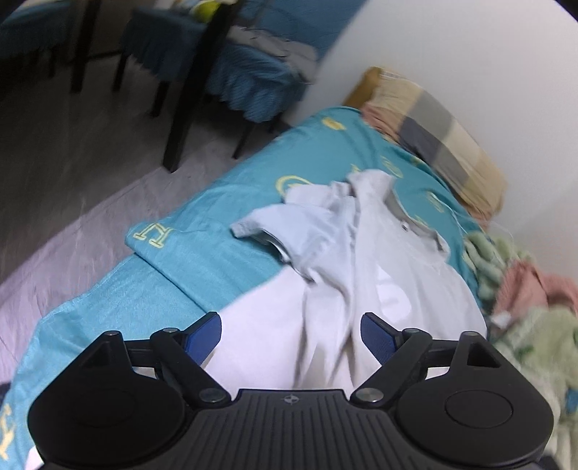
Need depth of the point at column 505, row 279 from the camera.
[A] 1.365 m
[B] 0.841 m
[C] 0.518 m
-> C
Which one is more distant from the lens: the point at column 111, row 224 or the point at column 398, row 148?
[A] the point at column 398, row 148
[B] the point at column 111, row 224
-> A
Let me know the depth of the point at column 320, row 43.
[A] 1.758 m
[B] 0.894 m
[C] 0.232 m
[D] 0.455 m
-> B
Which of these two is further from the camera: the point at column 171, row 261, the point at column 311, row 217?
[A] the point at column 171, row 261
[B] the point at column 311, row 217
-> B
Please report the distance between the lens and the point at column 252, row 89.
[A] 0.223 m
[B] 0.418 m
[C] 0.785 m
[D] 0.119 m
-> C
